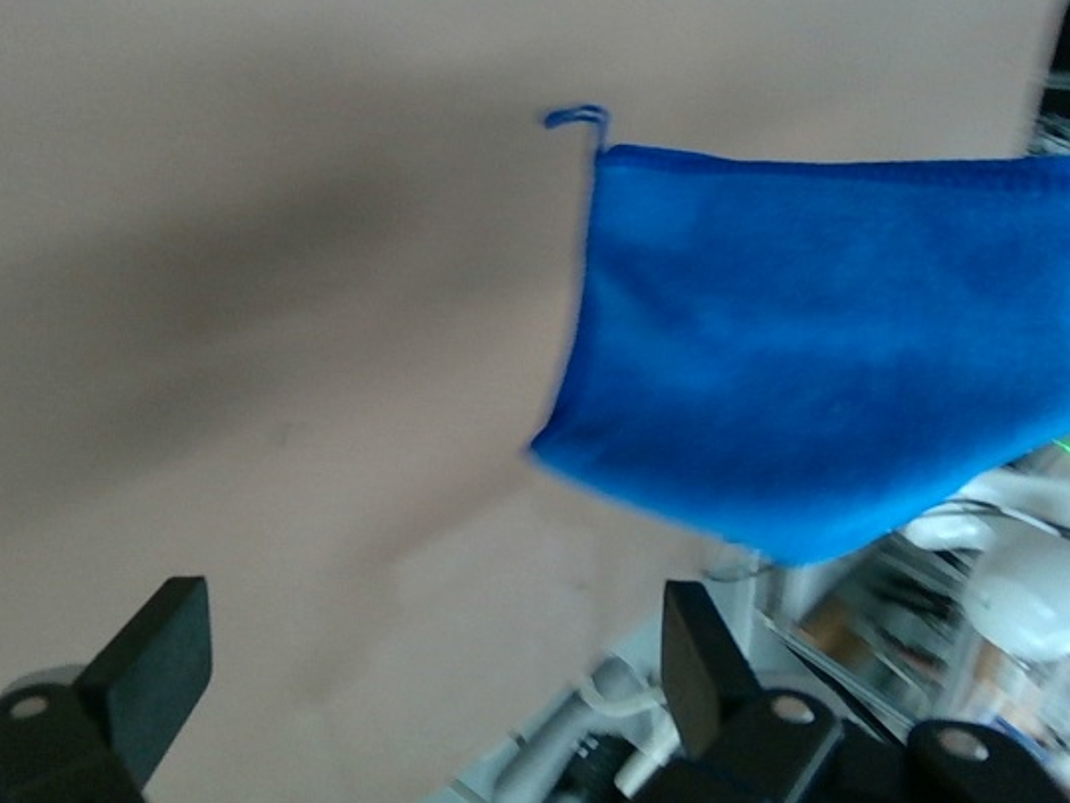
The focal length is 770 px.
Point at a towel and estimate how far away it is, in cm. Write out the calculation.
Pixel: (815, 345)
Edge pixels: (800, 562), (839, 166)
Span in the image = √((839 − 800)² + (562 − 166)²) = 398 px
Actual span ≈ 18.6 cm
Depth = focal length × actual span ÷ span in the image = 770 × 18.6 ÷ 398 = 36.0 cm
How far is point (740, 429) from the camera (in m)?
0.357
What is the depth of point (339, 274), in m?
0.564
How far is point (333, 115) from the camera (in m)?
0.520
